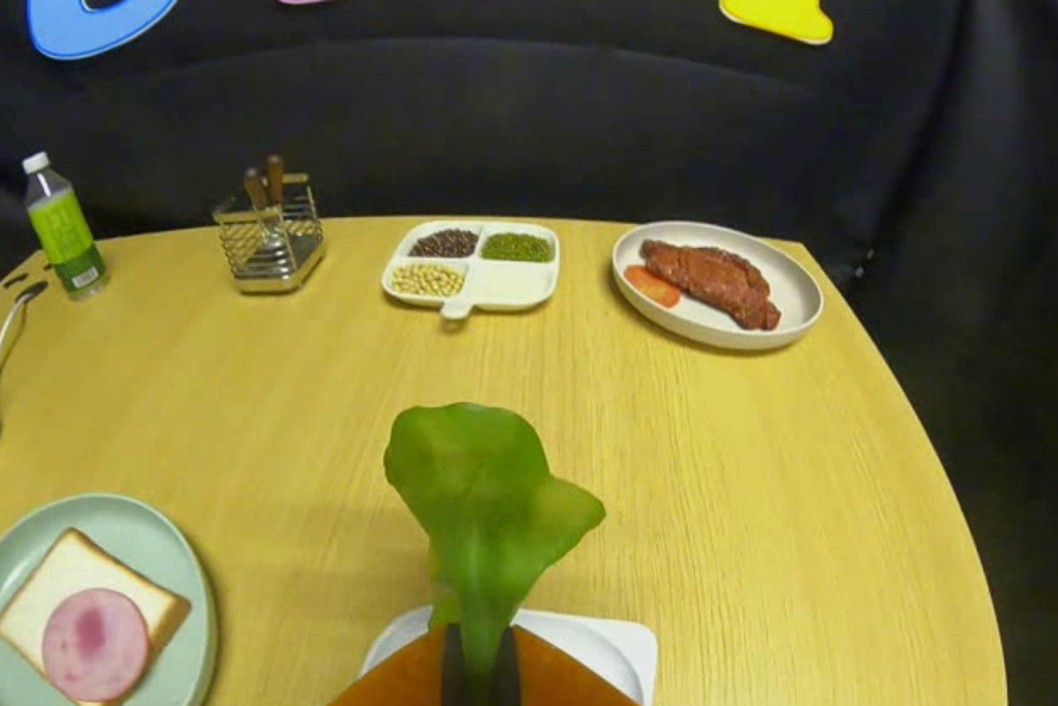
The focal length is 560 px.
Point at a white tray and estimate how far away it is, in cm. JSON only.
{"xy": [507, 284], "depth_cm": 48.4}
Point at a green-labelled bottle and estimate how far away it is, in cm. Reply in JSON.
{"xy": [55, 207], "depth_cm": 45.1}
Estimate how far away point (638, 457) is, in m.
0.354
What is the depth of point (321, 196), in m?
0.661
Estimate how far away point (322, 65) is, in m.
0.514
